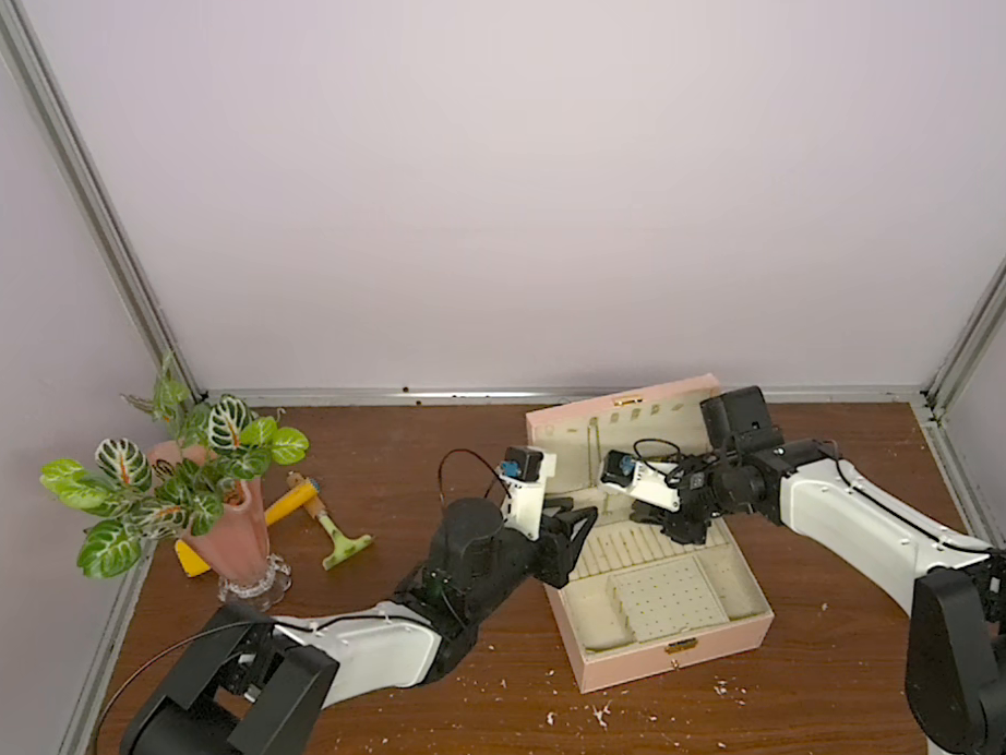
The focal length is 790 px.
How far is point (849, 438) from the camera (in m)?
1.19
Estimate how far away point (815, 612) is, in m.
1.00
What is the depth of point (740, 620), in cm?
89.7
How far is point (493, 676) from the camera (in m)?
0.94
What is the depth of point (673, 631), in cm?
89.3
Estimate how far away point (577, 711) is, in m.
0.91
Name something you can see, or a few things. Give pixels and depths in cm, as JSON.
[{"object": "potted plant pink vase", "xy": [198, 478], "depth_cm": 87.1}, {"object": "yellow green toy rake", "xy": [344, 544], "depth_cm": 106.6}]
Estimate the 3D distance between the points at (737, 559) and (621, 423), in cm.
22.2
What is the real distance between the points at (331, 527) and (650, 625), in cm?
45.1
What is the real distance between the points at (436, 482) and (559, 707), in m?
0.38
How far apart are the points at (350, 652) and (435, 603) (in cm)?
18.8
